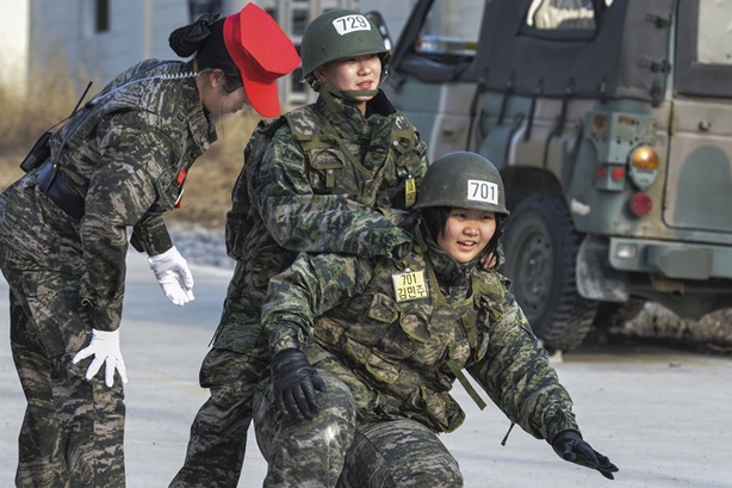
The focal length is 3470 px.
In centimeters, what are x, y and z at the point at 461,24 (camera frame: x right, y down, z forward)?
(91, -209, 3303)

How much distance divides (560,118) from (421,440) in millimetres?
10526

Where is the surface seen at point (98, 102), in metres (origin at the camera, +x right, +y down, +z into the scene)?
(-0.81, -0.43, 10.47)

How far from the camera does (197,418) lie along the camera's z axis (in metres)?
10.5

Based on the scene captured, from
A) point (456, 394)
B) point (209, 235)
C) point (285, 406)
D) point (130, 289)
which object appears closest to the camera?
point (285, 406)

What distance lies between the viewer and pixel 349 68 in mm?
10743

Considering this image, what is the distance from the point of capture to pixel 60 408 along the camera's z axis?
10.4m

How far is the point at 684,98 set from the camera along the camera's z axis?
19.3 meters

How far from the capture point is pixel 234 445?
34.7 feet

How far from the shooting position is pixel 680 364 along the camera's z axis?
20713 millimetres

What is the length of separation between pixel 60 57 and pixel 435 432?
129 ft

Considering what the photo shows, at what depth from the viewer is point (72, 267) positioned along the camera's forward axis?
10627 mm

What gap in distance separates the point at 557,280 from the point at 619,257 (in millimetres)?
835

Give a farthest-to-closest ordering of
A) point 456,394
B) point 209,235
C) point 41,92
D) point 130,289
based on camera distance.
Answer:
1. point 41,92
2. point 209,235
3. point 130,289
4. point 456,394

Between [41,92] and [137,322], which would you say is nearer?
[137,322]

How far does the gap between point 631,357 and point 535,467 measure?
714 centimetres

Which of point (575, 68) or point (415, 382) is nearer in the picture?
point (415, 382)

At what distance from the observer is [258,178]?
10501 mm

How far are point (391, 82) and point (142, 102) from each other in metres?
12.8

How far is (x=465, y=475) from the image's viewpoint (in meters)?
13.8

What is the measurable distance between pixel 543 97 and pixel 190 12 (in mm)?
30486

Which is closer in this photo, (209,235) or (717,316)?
(717,316)

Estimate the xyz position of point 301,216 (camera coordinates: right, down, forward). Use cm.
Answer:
(-19, -8, 1004)
